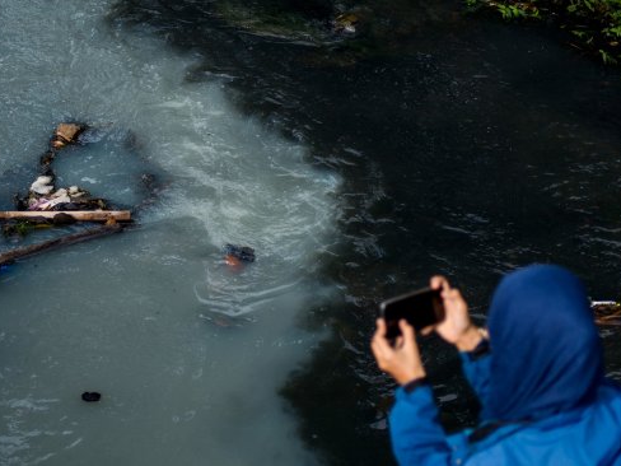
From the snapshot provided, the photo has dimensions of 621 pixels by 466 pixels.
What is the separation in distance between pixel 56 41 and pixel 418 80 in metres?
4.23

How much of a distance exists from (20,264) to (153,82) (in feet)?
9.18

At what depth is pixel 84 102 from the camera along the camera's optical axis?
697 cm

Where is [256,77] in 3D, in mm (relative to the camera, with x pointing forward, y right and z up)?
(7337, -592, 1704)

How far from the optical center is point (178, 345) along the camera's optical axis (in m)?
4.75

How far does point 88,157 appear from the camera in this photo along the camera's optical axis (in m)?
6.31

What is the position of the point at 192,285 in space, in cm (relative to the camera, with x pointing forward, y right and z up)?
(517, -91, -41)

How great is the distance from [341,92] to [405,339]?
5.32 metres

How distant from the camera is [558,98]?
7148 mm

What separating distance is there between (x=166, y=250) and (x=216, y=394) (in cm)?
148

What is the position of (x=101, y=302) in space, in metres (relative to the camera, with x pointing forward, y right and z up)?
(5.04, -1.59, -0.53)

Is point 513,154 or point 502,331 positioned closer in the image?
point 502,331

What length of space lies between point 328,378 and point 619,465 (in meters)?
2.61

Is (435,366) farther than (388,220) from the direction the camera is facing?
No

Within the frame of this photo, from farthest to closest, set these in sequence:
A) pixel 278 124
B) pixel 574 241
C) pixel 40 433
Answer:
pixel 278 124 → pixel 574 241 → pixel 40 433

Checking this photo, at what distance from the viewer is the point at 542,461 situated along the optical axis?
196 centimetres

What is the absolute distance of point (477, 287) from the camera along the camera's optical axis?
5.14m

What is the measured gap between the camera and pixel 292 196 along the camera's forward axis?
5.97 meters

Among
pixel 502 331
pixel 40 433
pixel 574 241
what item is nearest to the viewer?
pixel 502 331

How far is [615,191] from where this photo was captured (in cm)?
603

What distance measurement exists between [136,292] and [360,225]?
191 cm

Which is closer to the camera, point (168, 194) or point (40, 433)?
point (40, 433)

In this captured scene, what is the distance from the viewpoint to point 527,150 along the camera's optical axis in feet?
21.2
